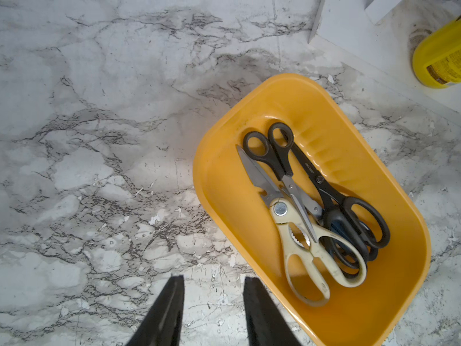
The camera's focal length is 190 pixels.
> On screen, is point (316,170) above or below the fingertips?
Above
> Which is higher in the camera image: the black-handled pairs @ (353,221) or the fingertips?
The black-handled pairs @ (353,221)
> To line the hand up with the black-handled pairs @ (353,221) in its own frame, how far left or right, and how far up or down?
155 mm right and 51 mm down
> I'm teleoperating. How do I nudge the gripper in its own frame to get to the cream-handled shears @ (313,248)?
111 mm right, 75 mm down and 95 mm forward
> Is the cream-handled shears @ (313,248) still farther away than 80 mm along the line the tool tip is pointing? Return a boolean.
True
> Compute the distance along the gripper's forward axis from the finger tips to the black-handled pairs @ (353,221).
107 mm
